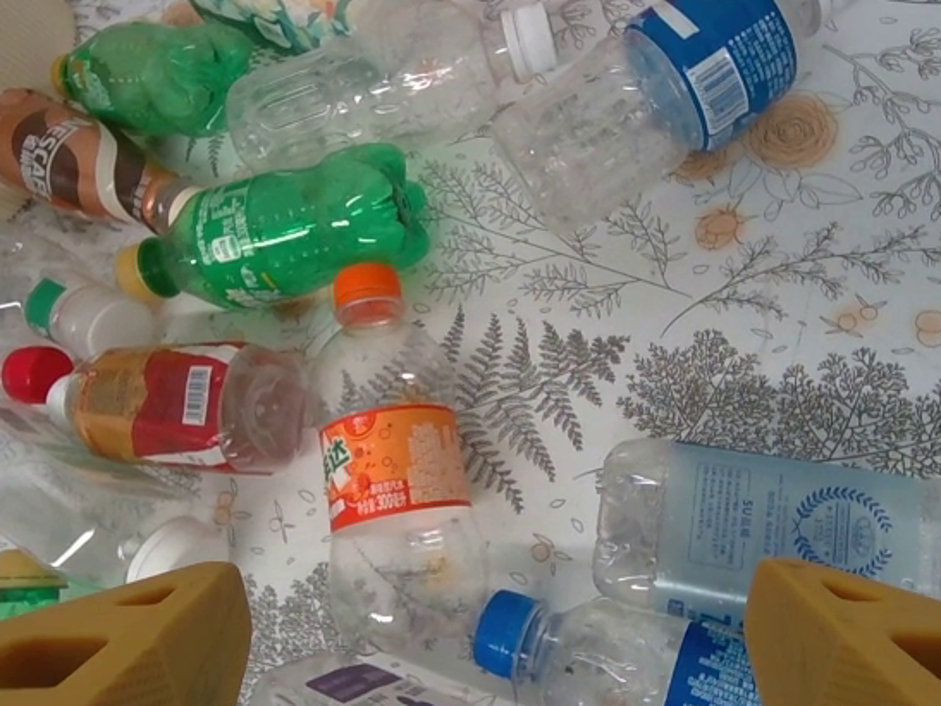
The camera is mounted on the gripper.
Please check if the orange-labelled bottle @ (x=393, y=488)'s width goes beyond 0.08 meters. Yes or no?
no

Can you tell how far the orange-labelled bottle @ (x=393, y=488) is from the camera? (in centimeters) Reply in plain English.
The estimated depth of the orange-labelled bottle @ (x=393, y=488) from the camera is 25.4 centimeters.

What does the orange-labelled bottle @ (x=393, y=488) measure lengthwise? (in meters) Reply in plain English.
The actual length of the orange-labelled bottle @ (x=393, y=488) is close to 0.162 meters.

